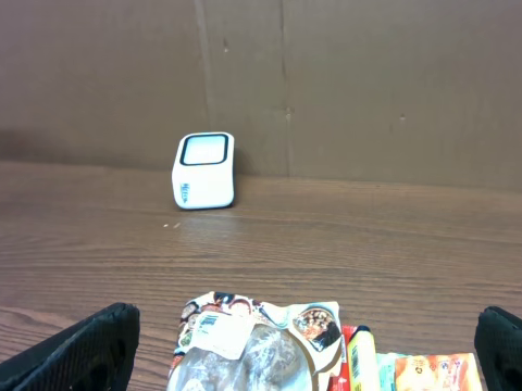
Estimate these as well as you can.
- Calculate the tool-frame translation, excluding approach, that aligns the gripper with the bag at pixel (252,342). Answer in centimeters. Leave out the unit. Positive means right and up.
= (-4, -15)
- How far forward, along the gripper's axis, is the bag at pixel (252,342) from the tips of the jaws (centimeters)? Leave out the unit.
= 13
